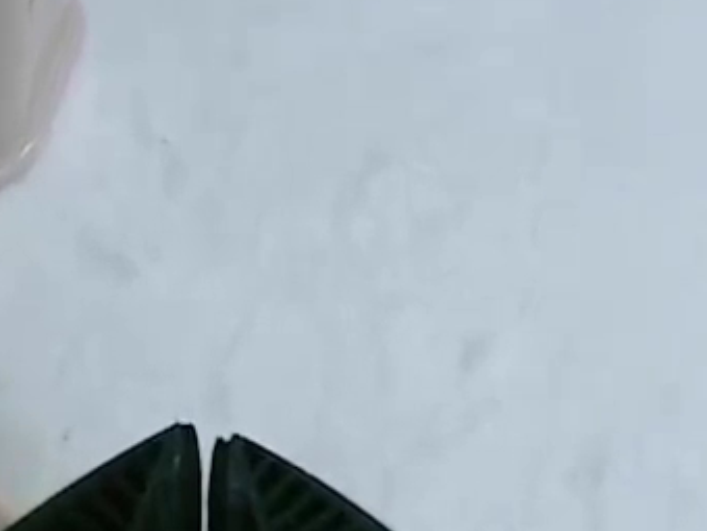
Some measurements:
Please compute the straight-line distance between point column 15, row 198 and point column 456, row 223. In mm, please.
approximately 117 millimeters
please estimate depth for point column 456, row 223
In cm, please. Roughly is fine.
approximately 26 centimeters
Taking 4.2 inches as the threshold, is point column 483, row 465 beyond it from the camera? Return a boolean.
true
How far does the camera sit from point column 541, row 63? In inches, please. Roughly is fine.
approximately 12 inches
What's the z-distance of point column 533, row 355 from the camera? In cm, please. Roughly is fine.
approximately 25 centimeters
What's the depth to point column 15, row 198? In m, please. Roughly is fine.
approximately 0.23 meters
